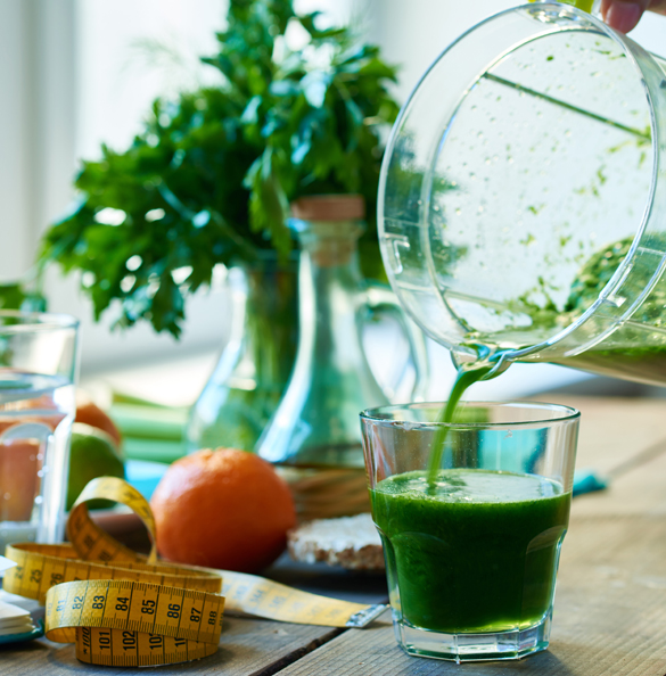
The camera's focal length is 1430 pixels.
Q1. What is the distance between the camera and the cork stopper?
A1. About 80.2 cm

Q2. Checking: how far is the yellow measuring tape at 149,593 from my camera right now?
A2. About 60.6 cm

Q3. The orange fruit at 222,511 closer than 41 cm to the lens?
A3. Nope

